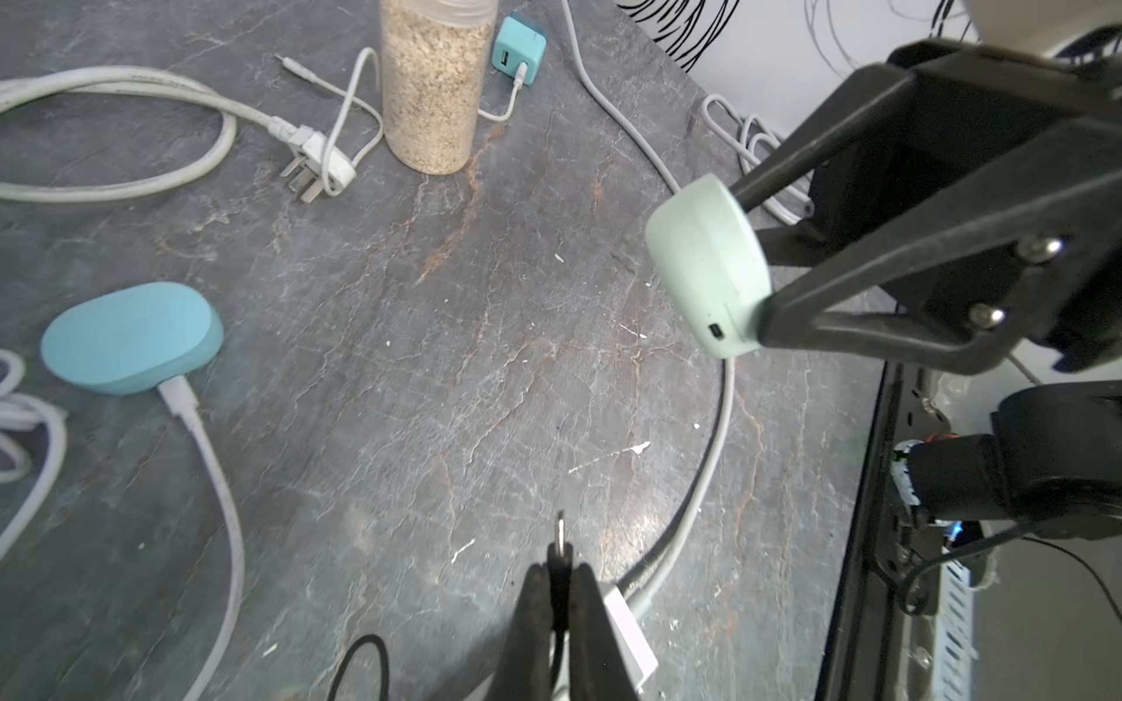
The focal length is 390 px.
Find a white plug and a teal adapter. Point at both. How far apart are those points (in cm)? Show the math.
White plug: at (305, 139), depth ~ 23.6 cm
Teal adapter: at (142, 334), depth ~ 18.1 cm
Gap across the image ~ 11.9 cm
Depth gap = 23.6 - 18.1 = 5.5 cm
Total distance = sqrt(gap across the image**2 + depth gap**2) = sqrt(11.9**2 + 5.5**2) = 13.1 cm
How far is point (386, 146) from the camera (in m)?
0.294
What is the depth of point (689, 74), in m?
0.525
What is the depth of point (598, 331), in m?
0.304
